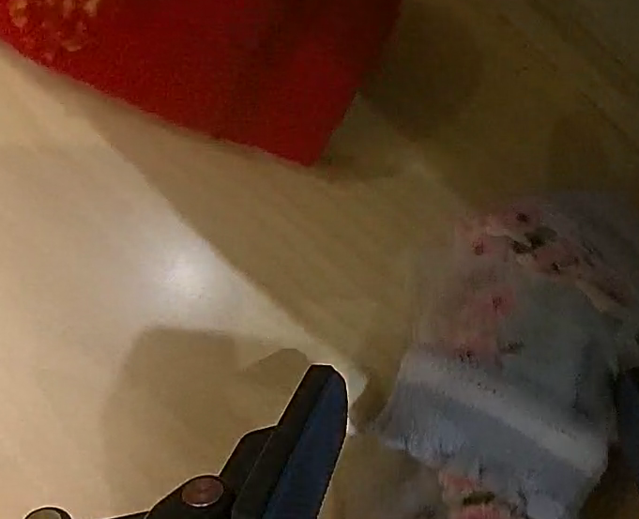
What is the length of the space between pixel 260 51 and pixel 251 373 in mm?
75

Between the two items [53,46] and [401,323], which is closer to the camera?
[53,46]

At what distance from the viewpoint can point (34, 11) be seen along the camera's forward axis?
104mm

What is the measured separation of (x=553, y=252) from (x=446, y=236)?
35 mm

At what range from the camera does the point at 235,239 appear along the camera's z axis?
145 mm

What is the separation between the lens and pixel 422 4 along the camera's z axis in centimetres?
16.0

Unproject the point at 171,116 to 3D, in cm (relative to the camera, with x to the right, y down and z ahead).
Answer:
(-3.3, -2.9, 11.9)

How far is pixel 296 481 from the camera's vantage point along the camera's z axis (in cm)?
9.1

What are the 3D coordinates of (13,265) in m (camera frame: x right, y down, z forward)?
(-0.081, 0.002, 0.136)

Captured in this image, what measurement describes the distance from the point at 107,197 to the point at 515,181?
112 millimetres

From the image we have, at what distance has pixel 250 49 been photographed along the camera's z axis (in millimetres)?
107

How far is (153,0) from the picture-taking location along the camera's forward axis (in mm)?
103

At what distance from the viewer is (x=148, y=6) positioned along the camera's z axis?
10.3cm

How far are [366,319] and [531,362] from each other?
0.05 meters

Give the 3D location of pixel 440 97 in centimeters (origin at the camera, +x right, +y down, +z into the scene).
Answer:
(3.3, -4.6, 15.7)

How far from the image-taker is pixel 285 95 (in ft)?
0.37

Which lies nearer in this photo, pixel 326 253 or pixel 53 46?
pixel 53 46

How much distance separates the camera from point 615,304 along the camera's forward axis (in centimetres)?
11.8
